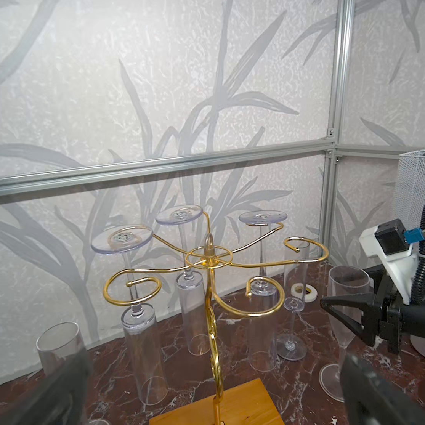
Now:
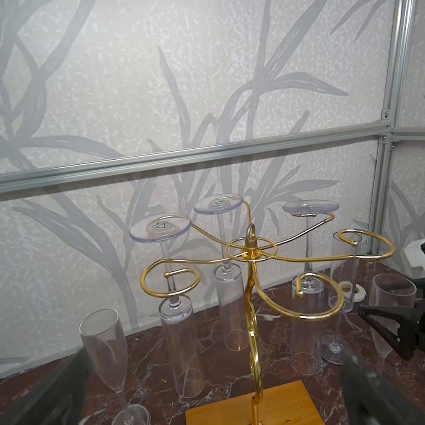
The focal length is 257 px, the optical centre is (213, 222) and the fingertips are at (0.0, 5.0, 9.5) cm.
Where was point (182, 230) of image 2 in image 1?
[144, 241]
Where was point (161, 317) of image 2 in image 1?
[124, 327]
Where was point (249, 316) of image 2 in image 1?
[209, 320]
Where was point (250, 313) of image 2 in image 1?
[210, 317]
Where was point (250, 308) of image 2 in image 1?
[210, 312]
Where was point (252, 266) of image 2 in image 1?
[210, 273]
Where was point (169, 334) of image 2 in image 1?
[132, 344]
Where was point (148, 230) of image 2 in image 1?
[110, 242]
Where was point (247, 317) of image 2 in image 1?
[207, 322]
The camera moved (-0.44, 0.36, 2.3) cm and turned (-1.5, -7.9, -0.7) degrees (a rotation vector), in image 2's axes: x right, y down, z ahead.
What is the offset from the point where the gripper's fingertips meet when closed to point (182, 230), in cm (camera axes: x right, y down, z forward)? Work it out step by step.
Match in image 1: (144, 241)
Lens distortion: small
Corrected for the turn = (144, 241) rotated by (1.5, 7.9, 0.7) degrees = (181, 233)
Shift in y = 233 - 230 = 3 px, too small to triangulate
Estimated depth ~ 28.8 cm
Right of the camera = (x - centre x) * depth / focal length = (182 - 213) * 28.8 / 257 = -3.5 cm
Down from the camera = (y - centre y) * depth / focal length = (230 - 222) * 28.8 / 257 = 0.9 cm
From the fingertips = (right, down, depth) - fingertips = (-3.5, 0.9, 28.8) - (0.0, 5.0, 9.5) = (-3.5, -4.1, 19.3) cm
Is that point where the fingertips would close? no
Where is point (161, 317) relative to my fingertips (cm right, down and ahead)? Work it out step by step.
Match in image 1: (124, 327)
Lens distortion: small
Corrected for the turn = (124, 327) rotated by (1.5, 7.9, 0.7) degrees = (162, 315)
Shift in y = 315 - 317 = -2 px, too small to triangulate
Estimated depth ~ 33.1 cm
Right of the camera ~ -6.7 cm
Down from the camera ~ 11.5 cm
From the fingertips = (right, down, depth) - fingertips = (-6.7, 11.5, 33.1) - (0.0, 5.0, 9.5) = (-6.7, 6.5, 23.6) cm
Is that point where the fingertips would close? no
